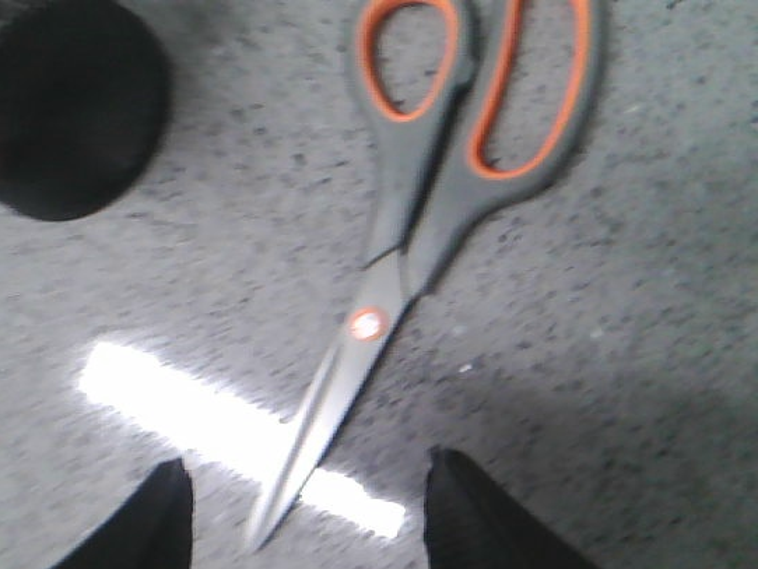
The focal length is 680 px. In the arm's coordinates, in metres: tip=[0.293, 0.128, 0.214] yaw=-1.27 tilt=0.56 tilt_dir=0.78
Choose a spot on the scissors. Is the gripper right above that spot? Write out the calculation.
Scissors: pixel (439, 185)
Spot straight below the gripper: (408, 462)
Offset right in the image ≈ 0.015 m
Offset up in the image ≈ 0.082 m
Image right, in the arm's axes = (cos(yaw), sin(yaw)) = (cos(-1.27), sin(-1.27)) = (0.296, -0.955)
Image up, in the arm's axes = (-sin(yaw), cos(yaw)) = (0.955, 0.296)
Move = offset right × image right + offset up × image up = 0.015 × (0.296, -0.955) + 0.082 × (0.955, 0.296) = (0.083, 0.010) m
Target = tip + move = (0.293, 0.128) + (0.083, 0.010) = (0.376, 0.138) m
Length of the move = √(0.083² + 0.010²) = 0.084 m
Lined up (within 0.02 m)? 0.084 ≥ 0.02, so no
